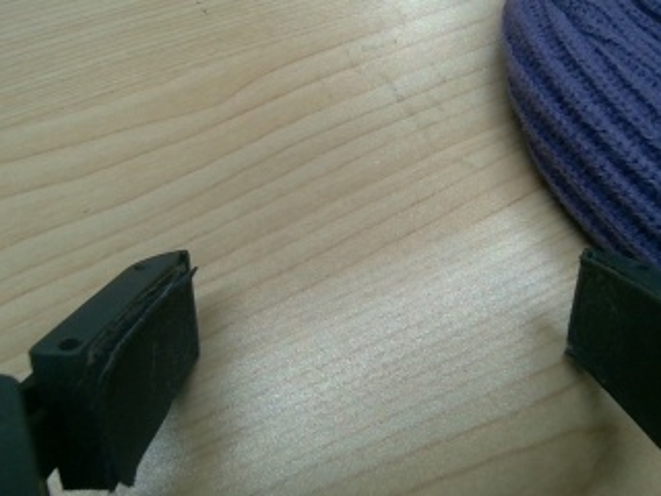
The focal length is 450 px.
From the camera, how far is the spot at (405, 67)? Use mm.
Its depth is about 144 millimeters.
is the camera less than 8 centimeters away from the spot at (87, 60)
Nope
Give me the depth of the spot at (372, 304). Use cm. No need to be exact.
It's 11 centimeters away.
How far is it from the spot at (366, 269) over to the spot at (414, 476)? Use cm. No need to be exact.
Around 5 centimeters.
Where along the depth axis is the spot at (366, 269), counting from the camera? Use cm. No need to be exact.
Somewhere near 11 centimeters.
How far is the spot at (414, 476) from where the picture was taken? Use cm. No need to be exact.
Somewhere near 9 centimeters.
